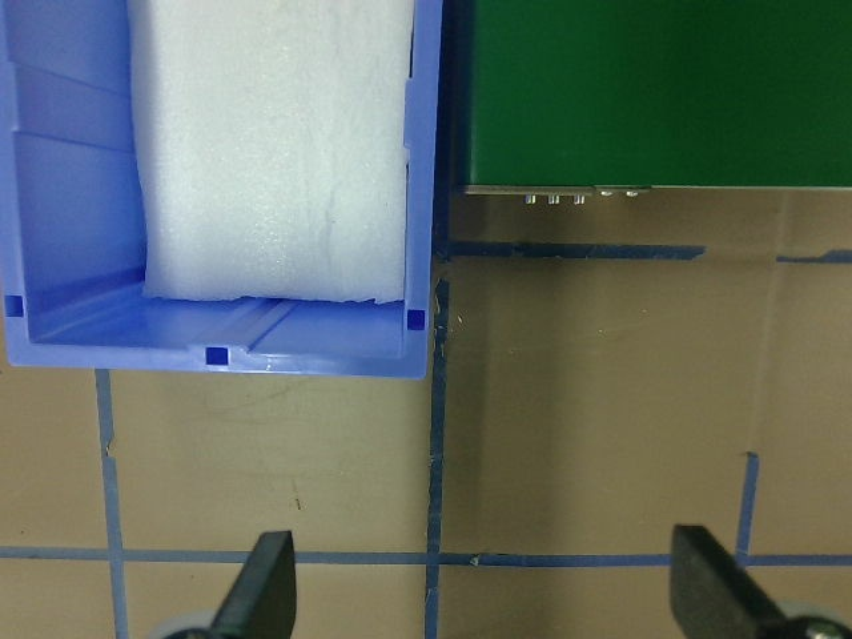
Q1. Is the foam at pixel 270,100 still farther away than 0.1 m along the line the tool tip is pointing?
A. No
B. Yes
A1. B

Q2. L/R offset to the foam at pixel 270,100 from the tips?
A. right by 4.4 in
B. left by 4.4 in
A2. B

